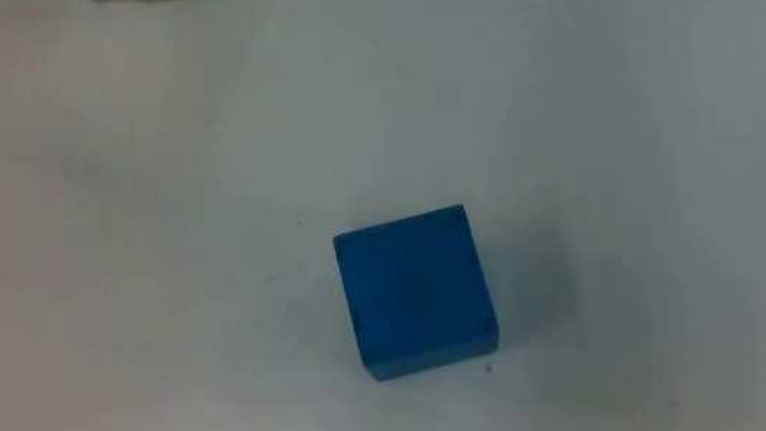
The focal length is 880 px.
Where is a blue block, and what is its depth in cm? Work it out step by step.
Position in the image: (414, 289)
Opposite edges: (348, 310), (484, 276)
Apparent size = sqrt((484 - 348)^2 + (310 - 276)^2) = 140 px
Real size ≈ 4.9 cm
Depth = focal length * real size / apparent size = 880 * 4.9 / 140 = 30.8 cm
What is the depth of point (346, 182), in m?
0.371
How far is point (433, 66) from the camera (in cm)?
38.2
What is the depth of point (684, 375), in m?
0.343
